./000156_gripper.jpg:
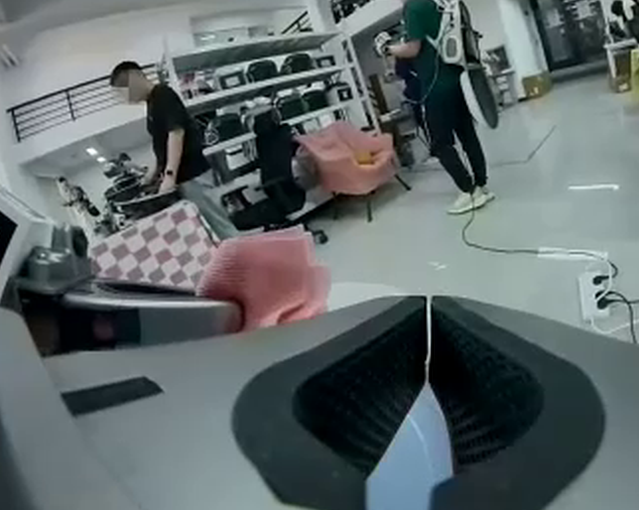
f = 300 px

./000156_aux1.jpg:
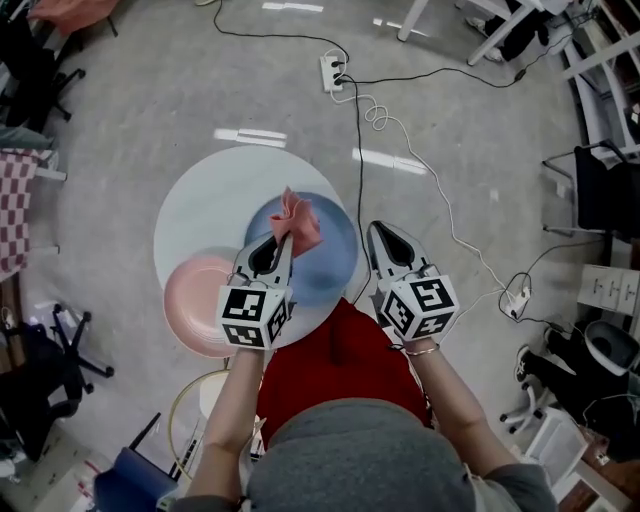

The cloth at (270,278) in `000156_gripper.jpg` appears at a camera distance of 0.22 m.
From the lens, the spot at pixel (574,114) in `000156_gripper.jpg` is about 2.41 m away.
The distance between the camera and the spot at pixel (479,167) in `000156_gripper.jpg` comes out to 1.79 m.
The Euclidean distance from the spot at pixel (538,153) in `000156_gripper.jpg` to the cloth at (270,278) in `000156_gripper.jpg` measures 2.77 m.
